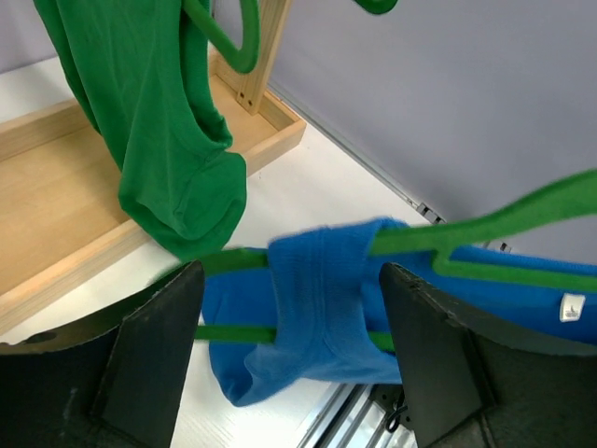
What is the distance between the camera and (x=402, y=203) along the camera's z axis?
680 millimetres

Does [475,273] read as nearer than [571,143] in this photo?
Yes

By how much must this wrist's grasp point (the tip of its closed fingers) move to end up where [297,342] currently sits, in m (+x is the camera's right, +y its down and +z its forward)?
(0.000, 0.039, 0.035)

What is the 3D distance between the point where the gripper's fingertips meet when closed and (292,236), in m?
0.016

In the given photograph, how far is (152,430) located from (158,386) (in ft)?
0.037

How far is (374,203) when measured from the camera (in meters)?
0.662

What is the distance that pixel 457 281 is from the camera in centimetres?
18.2

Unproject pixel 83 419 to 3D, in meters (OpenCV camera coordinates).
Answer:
(-0.041, 0.036, 0.068)

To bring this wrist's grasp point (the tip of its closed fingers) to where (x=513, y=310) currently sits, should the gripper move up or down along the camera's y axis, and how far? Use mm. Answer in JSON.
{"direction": "down", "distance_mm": 26}

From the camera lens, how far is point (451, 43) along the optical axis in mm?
559

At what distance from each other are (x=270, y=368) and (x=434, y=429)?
14.5 cm

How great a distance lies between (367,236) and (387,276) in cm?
1.8

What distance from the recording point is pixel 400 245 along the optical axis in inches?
5.91

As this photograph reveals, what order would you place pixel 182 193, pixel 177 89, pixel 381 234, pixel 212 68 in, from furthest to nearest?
pixel 212 68, pixel 182 193, pixel 177 89, pixel 381 234

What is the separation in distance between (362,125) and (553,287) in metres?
0.614

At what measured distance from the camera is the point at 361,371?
0.226 m

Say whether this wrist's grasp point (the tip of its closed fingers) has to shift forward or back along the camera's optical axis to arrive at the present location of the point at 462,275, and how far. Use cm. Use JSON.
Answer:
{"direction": "forward", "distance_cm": 2.1}

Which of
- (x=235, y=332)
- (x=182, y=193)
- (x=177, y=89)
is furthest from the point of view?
(x=182, y=193)

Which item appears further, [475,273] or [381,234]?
[475,273]

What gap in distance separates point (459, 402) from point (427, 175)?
68.7cm

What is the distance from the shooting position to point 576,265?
0.179 m

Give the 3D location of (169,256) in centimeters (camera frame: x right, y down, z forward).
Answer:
(-18.2, 4.0, 50.6)

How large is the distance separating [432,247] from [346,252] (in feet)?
0.119

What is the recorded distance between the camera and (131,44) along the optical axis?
0.289m

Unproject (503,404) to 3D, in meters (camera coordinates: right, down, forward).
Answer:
(0.037, 0.032, 0.066)

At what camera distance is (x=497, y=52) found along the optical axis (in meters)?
0.528

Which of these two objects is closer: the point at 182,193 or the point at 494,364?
the point at 494,364
